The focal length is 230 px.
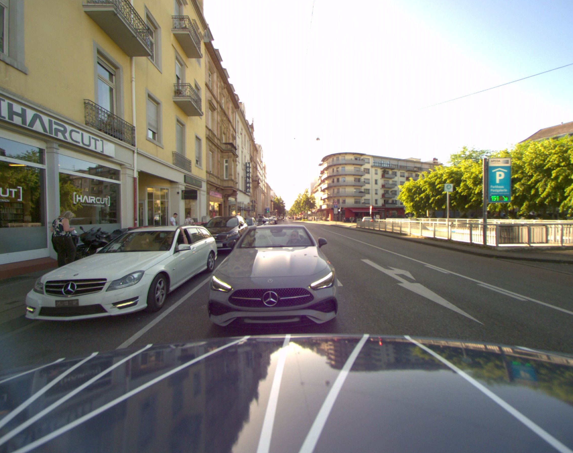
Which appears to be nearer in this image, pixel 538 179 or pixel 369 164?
pixel 538 179

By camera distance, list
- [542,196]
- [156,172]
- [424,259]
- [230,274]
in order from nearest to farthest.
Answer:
[230,274] < [424,259] < [156,172] < [542,196]

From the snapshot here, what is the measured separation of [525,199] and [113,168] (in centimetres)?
2915

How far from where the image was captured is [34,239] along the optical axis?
21.1ft

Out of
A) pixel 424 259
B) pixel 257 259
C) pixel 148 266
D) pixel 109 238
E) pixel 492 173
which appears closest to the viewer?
pixel 257 259

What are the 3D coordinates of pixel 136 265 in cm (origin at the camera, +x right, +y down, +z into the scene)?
(-269, 69, 418)

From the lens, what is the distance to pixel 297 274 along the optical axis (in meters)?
3.27

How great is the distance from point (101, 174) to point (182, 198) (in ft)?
14.5

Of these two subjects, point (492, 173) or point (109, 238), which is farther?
point (492, 173)

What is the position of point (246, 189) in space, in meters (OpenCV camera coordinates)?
(-6.20, -5.85, 36.06)

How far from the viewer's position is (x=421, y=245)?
517 inches

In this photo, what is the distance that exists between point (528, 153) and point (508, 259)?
55.1 feet

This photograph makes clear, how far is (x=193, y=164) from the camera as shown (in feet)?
54.1

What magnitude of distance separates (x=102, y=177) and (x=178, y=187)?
3.86m

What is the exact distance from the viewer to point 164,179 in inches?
497

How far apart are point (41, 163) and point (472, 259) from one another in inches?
578

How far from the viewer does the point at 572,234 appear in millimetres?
9388

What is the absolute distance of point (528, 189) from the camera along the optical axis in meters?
18.6

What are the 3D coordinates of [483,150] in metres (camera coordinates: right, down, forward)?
(34.79, -13.38, 40.02)

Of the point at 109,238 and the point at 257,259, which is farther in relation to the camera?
the point at 109,238

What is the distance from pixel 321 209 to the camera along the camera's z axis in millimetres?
75848

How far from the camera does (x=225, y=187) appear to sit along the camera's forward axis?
77.8 feet

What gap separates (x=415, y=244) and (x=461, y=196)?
18.4 m
